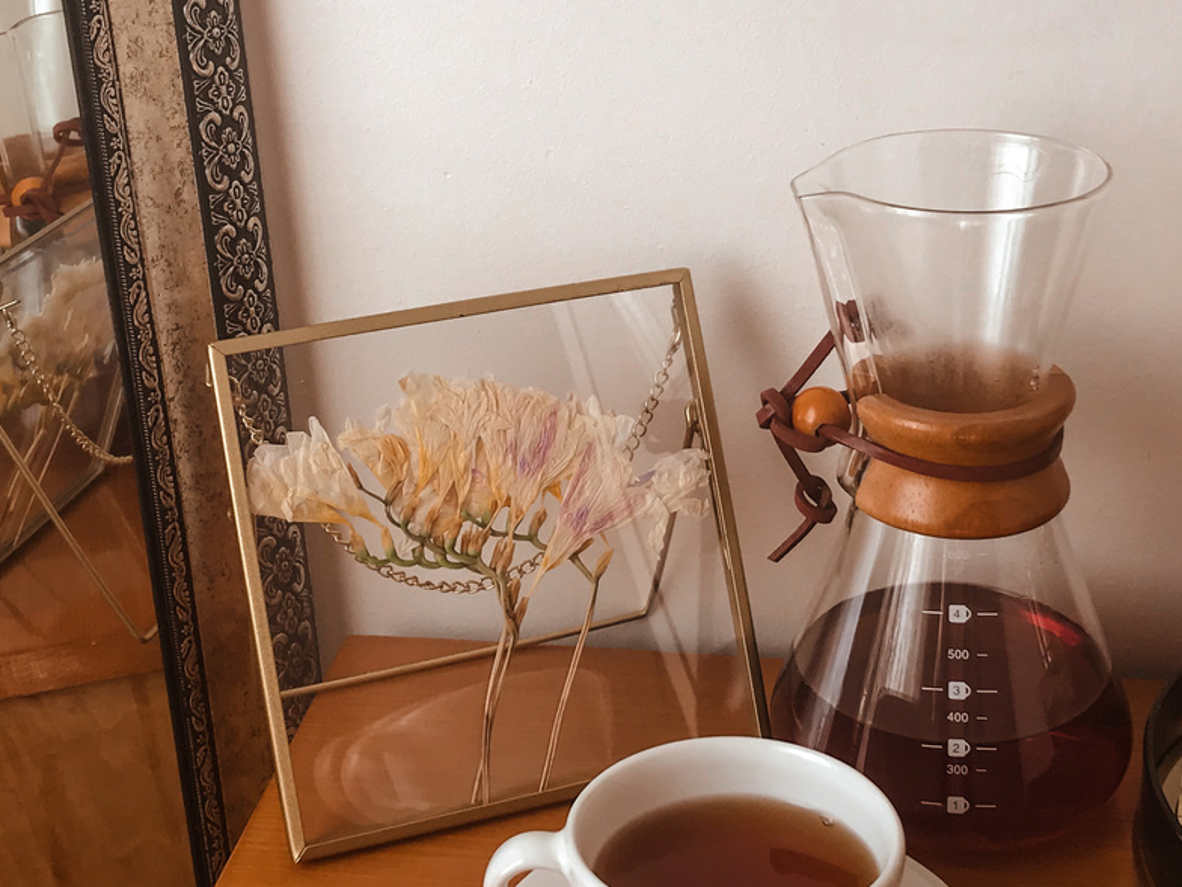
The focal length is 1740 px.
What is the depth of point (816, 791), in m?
0.510
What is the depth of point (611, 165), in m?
0.611
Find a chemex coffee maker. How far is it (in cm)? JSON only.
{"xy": [949, 491], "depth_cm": 52.5}
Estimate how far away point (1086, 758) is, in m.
0.542
